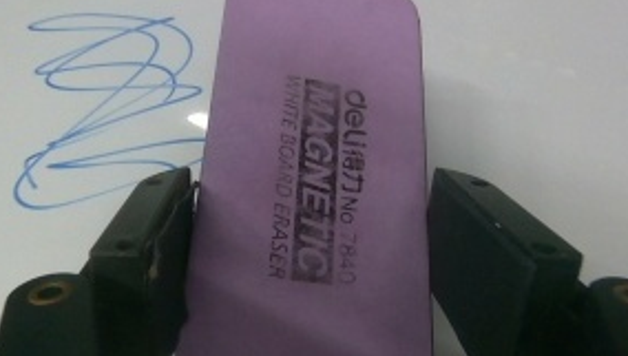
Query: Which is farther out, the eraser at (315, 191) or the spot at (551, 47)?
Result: the spot at (551, 47)
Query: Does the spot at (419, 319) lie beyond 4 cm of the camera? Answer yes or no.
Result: yes
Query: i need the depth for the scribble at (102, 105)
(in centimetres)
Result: about 19.1 cm
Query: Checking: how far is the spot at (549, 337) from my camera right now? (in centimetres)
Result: about 7.2 cm
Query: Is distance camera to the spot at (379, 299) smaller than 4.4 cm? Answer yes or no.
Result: no
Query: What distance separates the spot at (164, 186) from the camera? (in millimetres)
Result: about 86 mm
